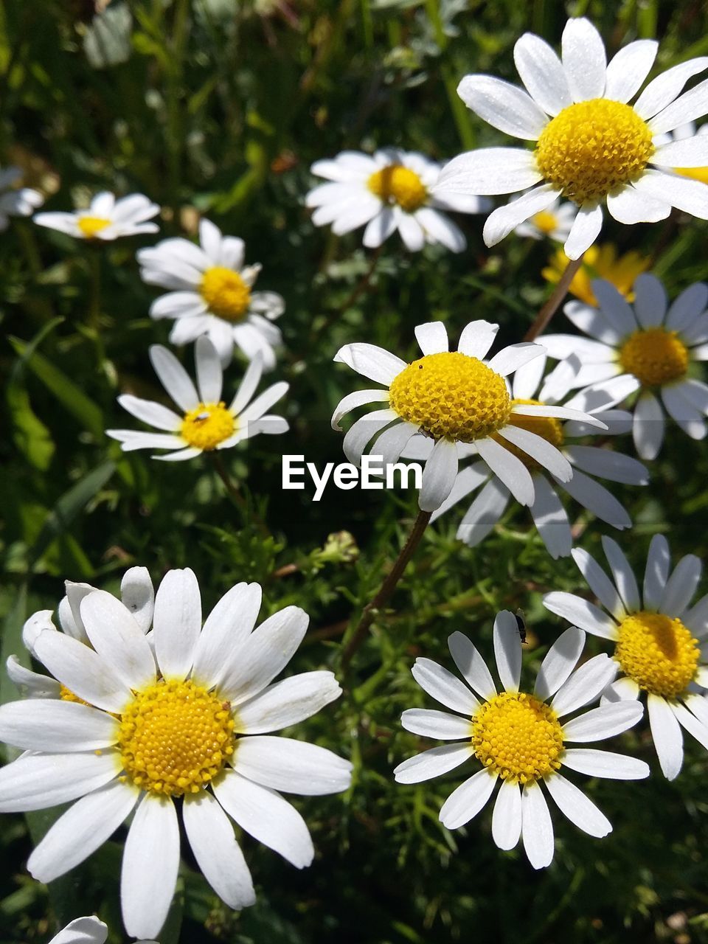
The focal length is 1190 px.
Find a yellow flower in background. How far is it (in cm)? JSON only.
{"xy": [599, 270], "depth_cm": 20.4}
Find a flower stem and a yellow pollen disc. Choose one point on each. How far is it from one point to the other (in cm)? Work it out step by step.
Flower stem: at (385, 587), depth ≈ 14.0 cm
Yellow pollen disc: at (451, 397), depth ≈ 12.8 cm
Gap in the image plane ≈ 2.3 cm
Depth gap = 14.0 − 12.8 = 1.2 cm
Total distance = √(gap in the image plane² + depth gap²) = √(2.3² + 1.2²) = 2.6 cm
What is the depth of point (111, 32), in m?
0.204
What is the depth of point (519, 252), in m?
0.221
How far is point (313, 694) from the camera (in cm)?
12.3
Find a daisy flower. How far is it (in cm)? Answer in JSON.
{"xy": [451, 410], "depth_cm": 12.8}
